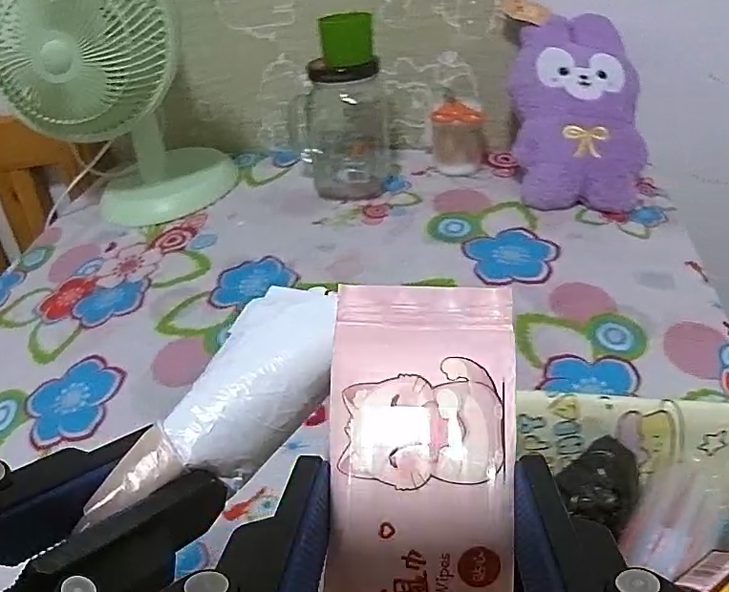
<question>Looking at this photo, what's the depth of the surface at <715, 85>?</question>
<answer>I'd say 58 cm.</answer>
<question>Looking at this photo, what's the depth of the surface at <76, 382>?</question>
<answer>I'd say 41 cm.</answer>
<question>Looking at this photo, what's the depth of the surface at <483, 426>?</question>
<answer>I'd say 11 cm.</answer>
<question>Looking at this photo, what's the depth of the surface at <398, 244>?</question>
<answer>I'd say 52 cm.</answer>
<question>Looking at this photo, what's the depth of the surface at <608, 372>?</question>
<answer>I'd say 37 cm.</answer>
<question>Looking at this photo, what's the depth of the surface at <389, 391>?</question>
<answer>I'd say 12 cm.</answer>
